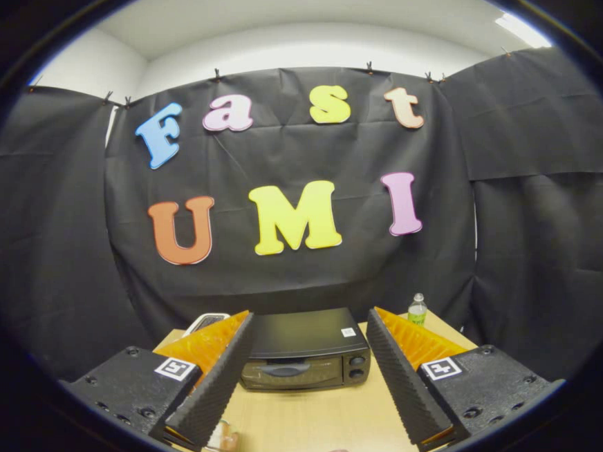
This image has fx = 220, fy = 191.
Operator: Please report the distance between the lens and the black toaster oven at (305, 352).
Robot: 16.5 inches
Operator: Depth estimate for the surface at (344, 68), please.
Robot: 37.0 inches
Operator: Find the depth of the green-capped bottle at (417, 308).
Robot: 22.4 inches
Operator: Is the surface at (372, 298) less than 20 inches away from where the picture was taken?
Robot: No
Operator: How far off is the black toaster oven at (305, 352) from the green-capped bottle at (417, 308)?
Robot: 14.9 inches
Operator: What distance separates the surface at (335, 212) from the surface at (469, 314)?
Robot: 41.2 inches
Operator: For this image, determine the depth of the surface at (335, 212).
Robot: 35.5 inches
